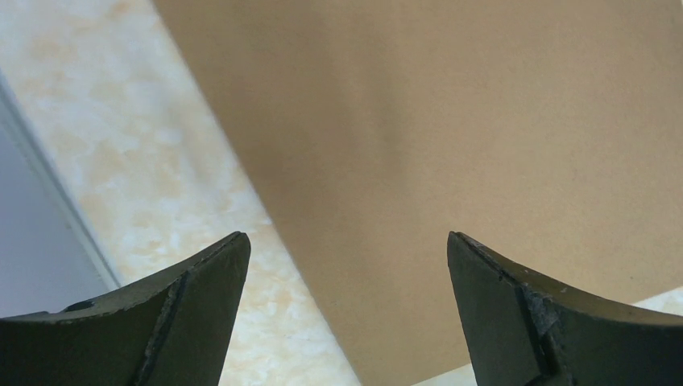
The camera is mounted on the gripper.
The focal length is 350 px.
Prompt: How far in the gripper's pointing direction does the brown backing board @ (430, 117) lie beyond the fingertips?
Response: 115 millimetres.

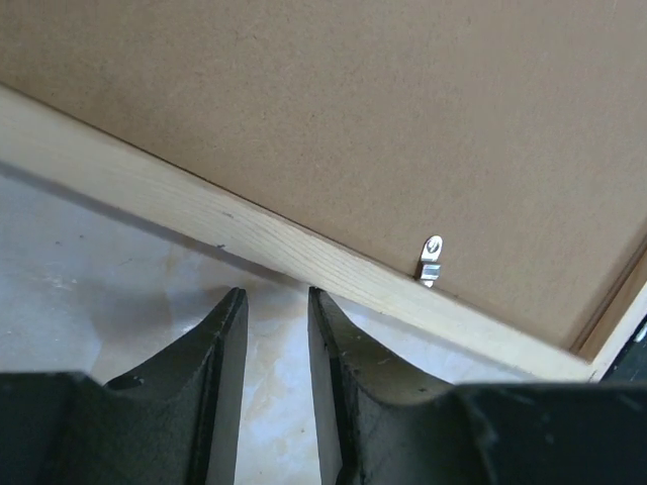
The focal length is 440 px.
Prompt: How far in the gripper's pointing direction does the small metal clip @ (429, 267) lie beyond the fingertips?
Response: 20 millimetres.

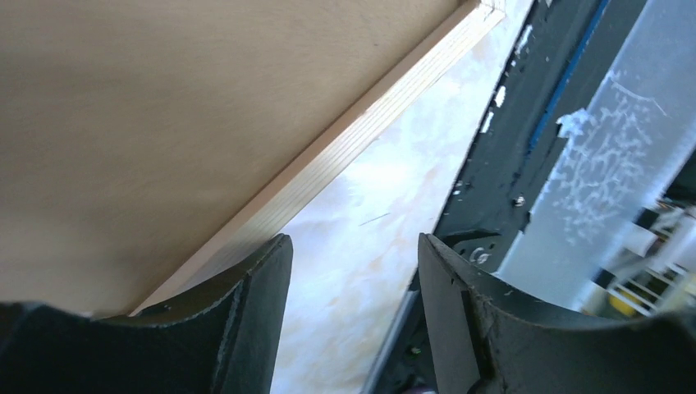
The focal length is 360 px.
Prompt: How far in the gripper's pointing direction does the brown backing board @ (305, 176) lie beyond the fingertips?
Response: 19 millimetres.

